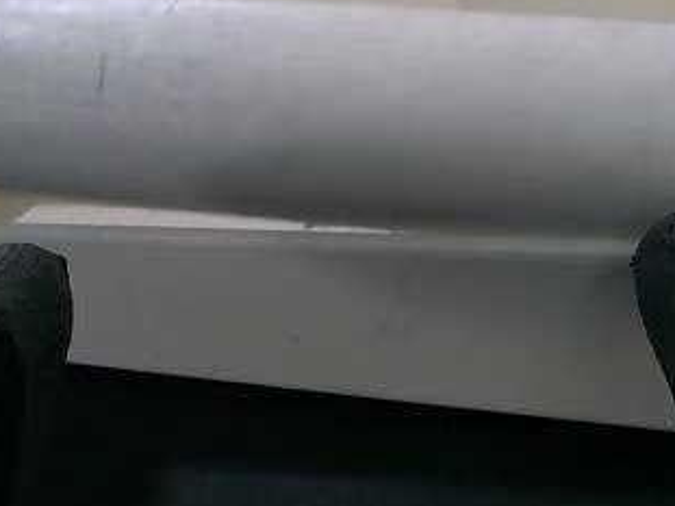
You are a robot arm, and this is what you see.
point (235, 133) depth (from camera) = 10.4 centimeters
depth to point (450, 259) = 10.8 centimeters
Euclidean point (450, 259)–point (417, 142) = 1.6 centimeters
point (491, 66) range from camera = 10.1 centimeters
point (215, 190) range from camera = 11.2 centimeters
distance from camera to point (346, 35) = 10.5 centimeters
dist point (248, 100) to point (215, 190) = 1.4 centimeters
